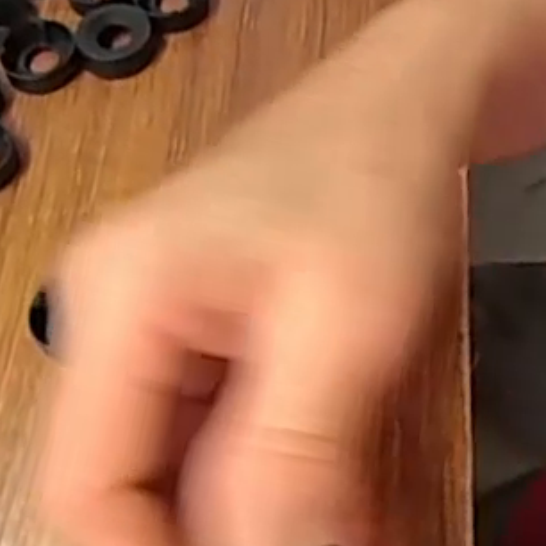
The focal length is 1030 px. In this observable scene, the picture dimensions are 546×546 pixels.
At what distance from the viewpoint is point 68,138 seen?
15.57 inches

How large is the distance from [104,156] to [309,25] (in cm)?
9.8

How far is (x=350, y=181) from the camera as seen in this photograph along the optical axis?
0.687ft

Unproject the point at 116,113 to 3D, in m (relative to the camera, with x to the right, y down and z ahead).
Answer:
(-0.061, -0.062, 0.398)

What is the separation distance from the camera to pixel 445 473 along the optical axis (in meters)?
0.320

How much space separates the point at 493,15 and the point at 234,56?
173mm

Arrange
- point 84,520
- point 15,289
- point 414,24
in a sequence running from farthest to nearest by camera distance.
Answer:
point 15,289 > point 414,24 > point 84,520

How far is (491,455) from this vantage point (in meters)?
1.001

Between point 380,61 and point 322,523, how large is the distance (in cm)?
10.5

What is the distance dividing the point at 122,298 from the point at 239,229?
2.6 centimetres

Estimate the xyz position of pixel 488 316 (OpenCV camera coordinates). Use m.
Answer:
(0.167, 0.034, 0.799)

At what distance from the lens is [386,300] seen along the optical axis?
201 millimetres

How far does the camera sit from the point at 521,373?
0.865 meters

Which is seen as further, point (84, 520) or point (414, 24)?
point (414, 24)

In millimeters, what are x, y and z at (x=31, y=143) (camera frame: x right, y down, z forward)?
(-93, -50, 395)

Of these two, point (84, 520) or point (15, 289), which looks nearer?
point (84, 520)

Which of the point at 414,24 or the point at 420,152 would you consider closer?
the point at 420,152

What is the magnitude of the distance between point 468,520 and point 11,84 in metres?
0.238

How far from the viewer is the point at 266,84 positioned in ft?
1.308

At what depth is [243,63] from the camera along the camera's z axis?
1.325 ft

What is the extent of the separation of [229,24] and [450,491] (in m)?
0.208

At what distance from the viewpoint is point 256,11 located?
1.363ft

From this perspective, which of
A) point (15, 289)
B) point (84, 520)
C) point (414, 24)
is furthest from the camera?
point (15, 289)
